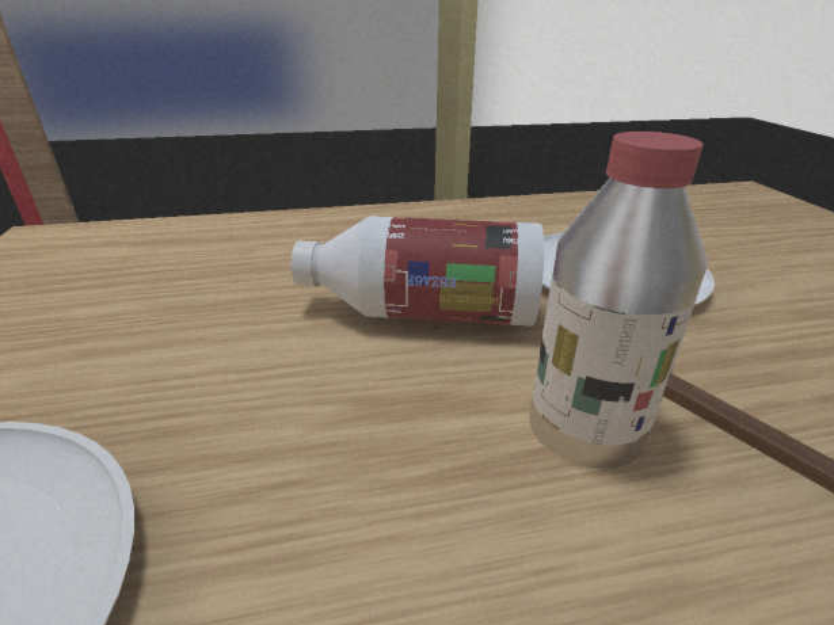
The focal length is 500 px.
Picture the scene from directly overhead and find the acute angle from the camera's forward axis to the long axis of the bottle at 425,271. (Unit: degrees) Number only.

84

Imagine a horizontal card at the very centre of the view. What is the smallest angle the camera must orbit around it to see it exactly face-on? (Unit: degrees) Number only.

59

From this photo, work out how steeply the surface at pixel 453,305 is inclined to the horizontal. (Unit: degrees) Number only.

76

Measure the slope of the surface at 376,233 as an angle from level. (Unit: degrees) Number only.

25

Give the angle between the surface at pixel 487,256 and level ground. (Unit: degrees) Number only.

47

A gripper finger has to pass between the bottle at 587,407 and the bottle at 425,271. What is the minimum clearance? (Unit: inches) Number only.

1.7

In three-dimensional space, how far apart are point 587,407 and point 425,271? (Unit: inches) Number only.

5.0

